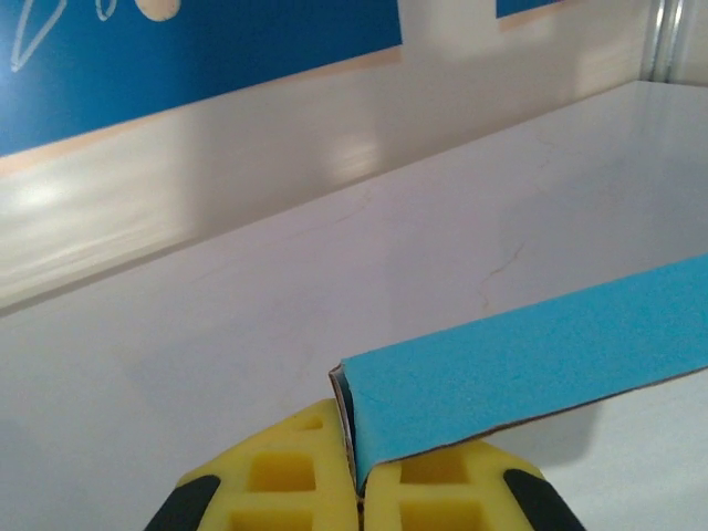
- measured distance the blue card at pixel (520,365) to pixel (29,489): 0.283 m
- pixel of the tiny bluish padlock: no tiny bluish padlock visible
